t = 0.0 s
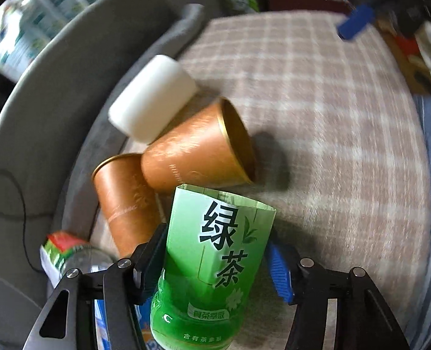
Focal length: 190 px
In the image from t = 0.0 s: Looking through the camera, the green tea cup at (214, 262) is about 7.2 cm away.
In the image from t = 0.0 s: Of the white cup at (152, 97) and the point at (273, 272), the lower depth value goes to the point at (273, 272).
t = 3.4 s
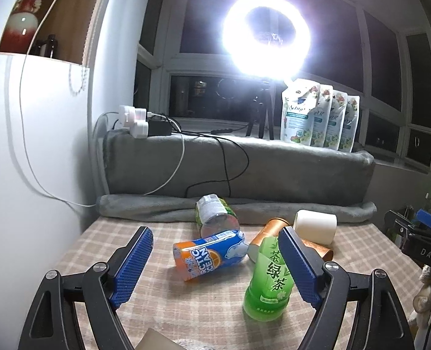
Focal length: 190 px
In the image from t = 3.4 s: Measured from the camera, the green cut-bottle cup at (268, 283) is 18.3 cm away.
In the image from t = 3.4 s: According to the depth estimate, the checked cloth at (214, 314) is 21.7 cm from the camera.
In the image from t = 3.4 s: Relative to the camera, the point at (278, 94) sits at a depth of 111.9 cm.
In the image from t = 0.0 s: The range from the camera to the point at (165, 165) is 12.9 cm.
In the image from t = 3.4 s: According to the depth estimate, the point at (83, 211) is 41.3 cm from the camera.
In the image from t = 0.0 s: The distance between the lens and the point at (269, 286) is 12.2 cm.
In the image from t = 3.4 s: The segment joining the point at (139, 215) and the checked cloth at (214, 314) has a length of 29.5 cm.
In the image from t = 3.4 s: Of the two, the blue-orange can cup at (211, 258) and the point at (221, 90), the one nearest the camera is the blue-orange can cup at (211, 258).
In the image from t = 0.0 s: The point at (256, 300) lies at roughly 12.1 cm from the camera.
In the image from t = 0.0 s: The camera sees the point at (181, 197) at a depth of 8.1 cm.
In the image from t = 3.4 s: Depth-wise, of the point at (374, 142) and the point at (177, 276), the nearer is the point at (177, 276).
